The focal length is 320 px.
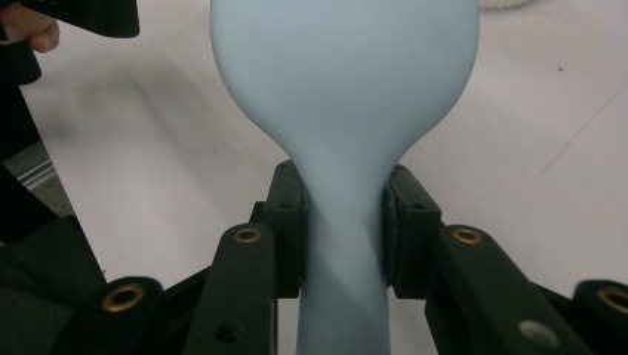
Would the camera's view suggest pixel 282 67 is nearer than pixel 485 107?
Yes

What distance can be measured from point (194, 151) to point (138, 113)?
0.067 metres

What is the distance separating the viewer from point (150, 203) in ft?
0.641

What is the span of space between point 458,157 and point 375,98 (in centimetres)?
13.5

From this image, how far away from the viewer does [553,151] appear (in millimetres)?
178

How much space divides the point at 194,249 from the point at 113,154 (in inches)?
4.03

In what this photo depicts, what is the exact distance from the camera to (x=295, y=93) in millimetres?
70

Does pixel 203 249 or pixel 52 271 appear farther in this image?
pixel 52 271

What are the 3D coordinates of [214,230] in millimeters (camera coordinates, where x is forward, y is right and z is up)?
(181, -56, -30)

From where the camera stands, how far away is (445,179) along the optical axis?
17.8cm

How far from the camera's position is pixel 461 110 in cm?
20.2

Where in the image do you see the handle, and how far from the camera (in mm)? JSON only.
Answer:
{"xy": [344, 281], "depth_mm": 79}

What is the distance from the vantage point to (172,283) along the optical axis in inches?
6.58

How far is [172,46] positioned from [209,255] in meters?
0.200

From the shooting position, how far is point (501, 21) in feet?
0.790

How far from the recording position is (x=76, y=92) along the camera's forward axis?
26.3cm

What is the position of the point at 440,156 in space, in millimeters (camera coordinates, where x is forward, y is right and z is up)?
(186, 74, 12)

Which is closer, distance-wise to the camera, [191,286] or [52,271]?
[191,286]
